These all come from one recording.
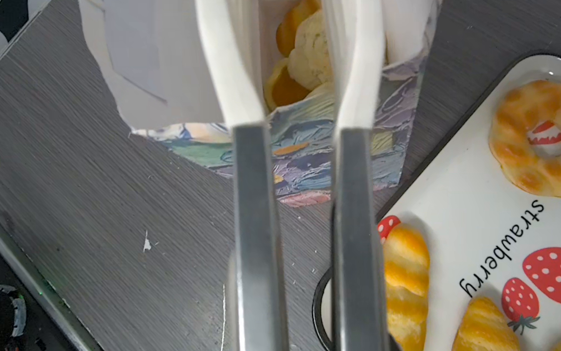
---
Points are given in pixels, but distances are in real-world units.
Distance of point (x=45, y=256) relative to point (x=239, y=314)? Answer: 18.5 in
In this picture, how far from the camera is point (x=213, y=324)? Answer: 15.8 in
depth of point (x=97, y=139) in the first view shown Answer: 18.4 in
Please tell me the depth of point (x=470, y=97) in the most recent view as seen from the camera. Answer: 14.3 in
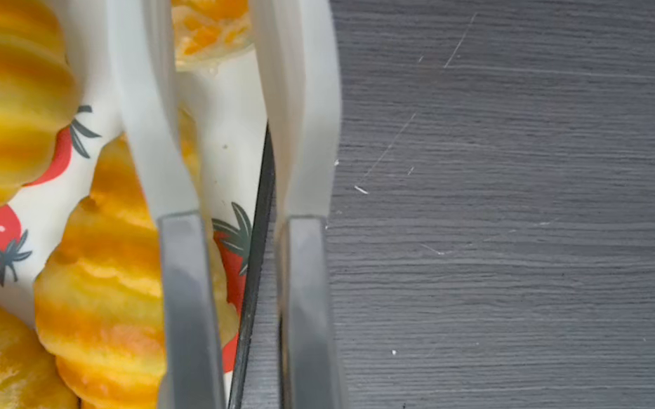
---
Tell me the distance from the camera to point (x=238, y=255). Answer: 8.4 in
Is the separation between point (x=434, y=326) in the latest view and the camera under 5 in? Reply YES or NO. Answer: NO
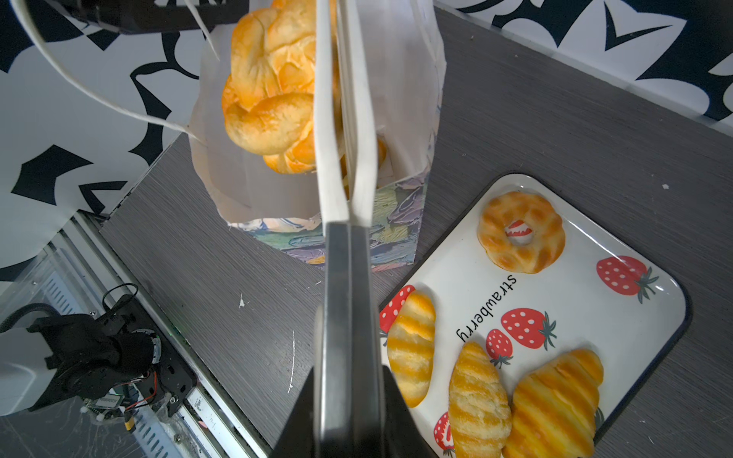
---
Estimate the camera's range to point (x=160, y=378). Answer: 15.4 in
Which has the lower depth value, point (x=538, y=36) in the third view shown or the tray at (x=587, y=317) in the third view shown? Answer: the tray at (x=587, y=317) in the third view shown
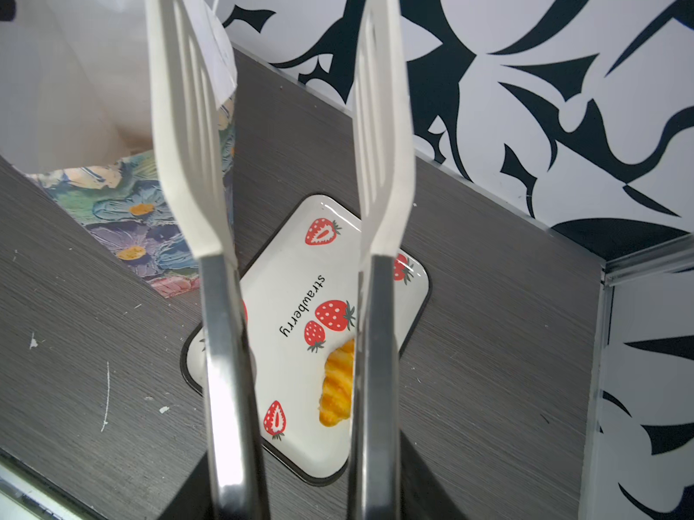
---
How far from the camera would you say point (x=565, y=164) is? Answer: 20.9 in
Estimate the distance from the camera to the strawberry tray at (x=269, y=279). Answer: 17.6 in
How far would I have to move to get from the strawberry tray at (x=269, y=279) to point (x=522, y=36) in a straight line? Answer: 18.9 in
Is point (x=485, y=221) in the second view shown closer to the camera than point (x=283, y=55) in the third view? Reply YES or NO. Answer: NO
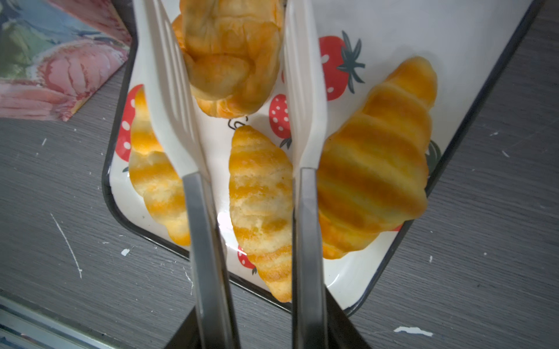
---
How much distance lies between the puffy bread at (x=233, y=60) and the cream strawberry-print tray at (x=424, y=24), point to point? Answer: 5.9 in
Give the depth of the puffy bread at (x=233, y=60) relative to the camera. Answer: 4.2 in
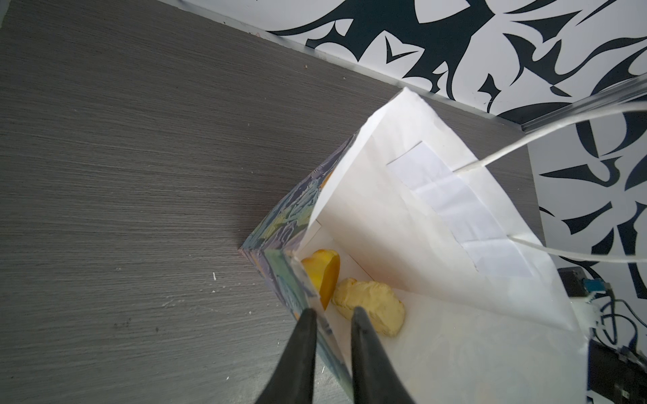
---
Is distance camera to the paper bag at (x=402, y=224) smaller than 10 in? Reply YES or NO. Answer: YES
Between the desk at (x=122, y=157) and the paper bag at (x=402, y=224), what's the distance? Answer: 13.2 in
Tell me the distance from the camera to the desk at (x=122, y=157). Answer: 10.9 in
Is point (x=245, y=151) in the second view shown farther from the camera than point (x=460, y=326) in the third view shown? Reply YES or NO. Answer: NO
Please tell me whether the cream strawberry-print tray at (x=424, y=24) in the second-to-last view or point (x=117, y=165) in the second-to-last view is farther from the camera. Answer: point (x=117, y=165) in the second-to-last view
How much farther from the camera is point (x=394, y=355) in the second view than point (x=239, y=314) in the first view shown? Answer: 7.0 in
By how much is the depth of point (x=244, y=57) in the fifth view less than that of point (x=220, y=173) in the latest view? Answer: 8.2 in
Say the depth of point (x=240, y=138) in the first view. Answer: 2.9 in
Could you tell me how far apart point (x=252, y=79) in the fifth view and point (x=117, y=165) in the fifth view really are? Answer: 6.3 in
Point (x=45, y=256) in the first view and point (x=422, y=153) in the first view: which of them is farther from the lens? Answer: point (x=45, y=256) in the first view
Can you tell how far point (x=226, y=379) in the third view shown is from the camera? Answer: 15.2 in
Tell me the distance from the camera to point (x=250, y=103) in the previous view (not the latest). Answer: 4.7 in
